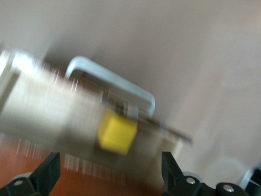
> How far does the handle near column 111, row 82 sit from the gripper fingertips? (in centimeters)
29.0 centimeters
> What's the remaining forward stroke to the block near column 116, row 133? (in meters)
0.129 meters
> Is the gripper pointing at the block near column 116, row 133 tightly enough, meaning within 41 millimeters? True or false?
true
